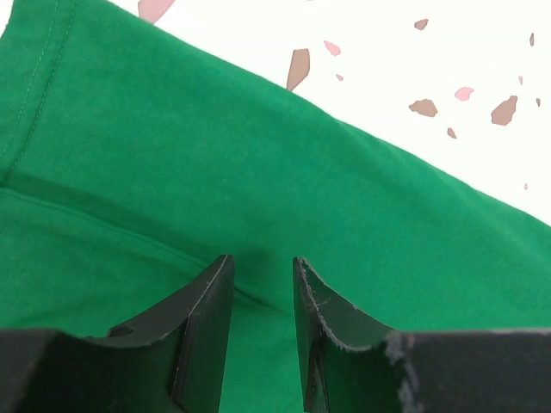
Find the distance between the green cloth seen at (172,173) and the camera. Reply in plain English. It may not be in the frame, in which case answer "not visible".
=> I'd say 15.9 centimetres.
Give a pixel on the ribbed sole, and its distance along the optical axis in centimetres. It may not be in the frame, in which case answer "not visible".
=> not visible
I'd like to know which is nearer the camera: the surface at (52,251) or the surface at (275,355). Reply in plain English.
=> The surface at (52,251).
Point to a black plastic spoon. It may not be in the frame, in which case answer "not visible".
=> not visible
